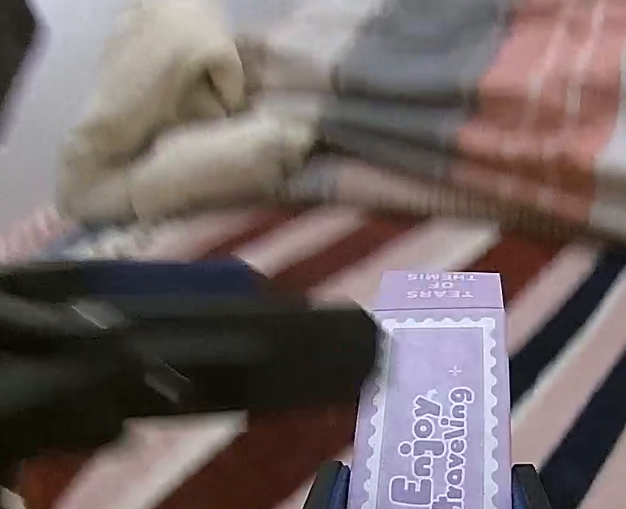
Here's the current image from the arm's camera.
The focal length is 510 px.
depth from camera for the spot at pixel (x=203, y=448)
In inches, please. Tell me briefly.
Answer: Somewhere near 12.7 inches.
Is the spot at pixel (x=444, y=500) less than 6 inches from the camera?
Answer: Yes
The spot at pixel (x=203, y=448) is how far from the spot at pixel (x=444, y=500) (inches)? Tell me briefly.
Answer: Roughly 10.6 inches in a straight line.
